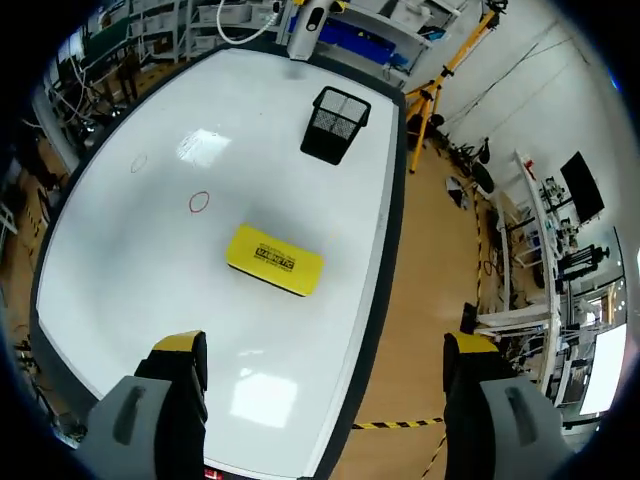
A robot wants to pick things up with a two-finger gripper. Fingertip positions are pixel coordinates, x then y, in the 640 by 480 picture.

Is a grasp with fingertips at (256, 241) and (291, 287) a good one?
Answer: No

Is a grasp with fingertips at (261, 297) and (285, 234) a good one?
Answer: Yes

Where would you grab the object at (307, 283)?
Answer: [[261, 291], [283, 238]]

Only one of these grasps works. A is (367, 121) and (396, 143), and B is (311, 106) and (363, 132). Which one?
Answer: B

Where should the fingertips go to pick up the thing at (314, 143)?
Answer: [[311, 105], [364, 129]]

